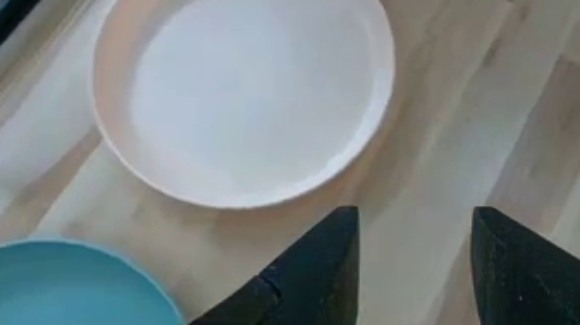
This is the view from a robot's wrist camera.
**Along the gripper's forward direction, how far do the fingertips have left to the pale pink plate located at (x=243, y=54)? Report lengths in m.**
0.264 meters.

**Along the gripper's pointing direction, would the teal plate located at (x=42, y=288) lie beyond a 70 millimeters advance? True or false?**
True.

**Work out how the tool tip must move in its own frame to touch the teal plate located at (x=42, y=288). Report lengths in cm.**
19.7 centimeters to the left, then 13.3 centimeters down, then 16.7 centimeters forward.

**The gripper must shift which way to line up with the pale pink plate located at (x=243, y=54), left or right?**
Left.

